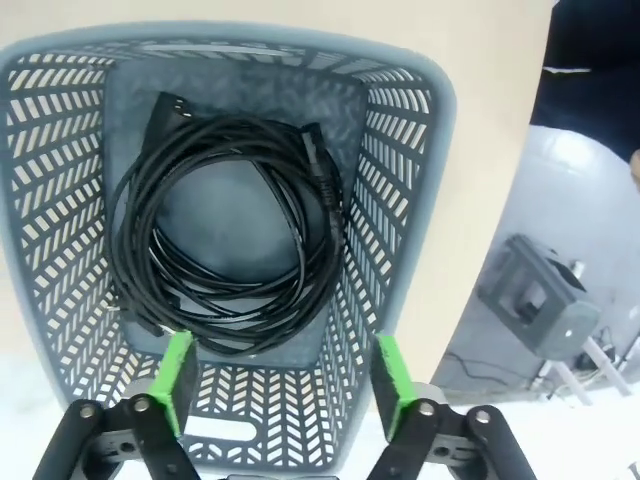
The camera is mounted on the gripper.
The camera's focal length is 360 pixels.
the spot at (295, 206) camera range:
26.9 cm.
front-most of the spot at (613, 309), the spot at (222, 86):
The spot at (222, 86).
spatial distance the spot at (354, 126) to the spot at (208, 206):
12.7 cm.
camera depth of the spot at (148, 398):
9.4 cm.
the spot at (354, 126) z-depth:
25.5 cm.
